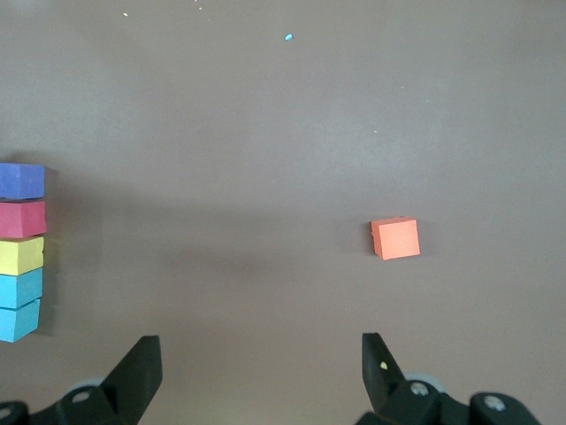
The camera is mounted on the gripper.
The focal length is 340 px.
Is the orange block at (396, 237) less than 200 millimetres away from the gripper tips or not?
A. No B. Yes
A.
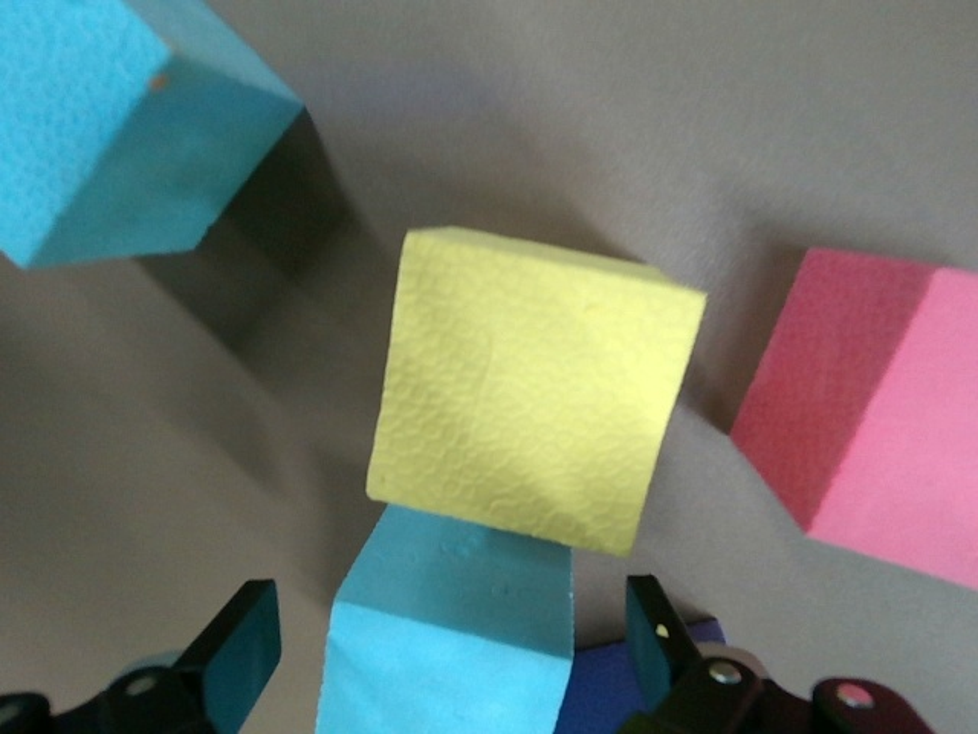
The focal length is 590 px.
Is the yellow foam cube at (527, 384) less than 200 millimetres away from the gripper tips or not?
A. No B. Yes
B.
